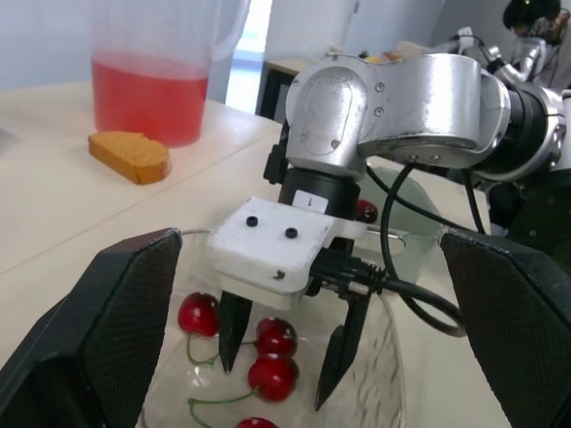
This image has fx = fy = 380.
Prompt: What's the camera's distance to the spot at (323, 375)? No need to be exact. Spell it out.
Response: Two hundred thirty-two millimetres.

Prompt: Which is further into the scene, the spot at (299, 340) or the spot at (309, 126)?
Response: The spot at (299, 340).

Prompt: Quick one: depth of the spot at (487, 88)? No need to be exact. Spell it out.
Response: Two hundred nineteen millimetres.

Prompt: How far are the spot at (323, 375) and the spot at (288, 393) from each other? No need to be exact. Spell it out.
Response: Twenty-nine millimetres.

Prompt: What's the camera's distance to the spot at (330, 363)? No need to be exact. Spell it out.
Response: Two hundred twenty-nine millimetres.

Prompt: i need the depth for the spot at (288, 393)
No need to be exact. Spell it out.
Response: Two hundred forty-three millimetres.

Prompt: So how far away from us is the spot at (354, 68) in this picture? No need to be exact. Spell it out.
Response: Two hundred fifteen millimetres.

